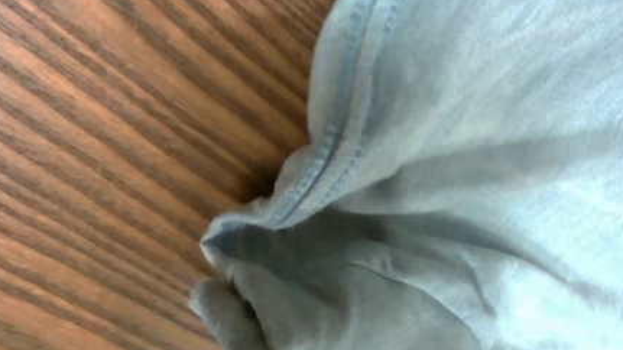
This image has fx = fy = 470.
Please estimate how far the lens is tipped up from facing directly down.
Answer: Around 35 degrees
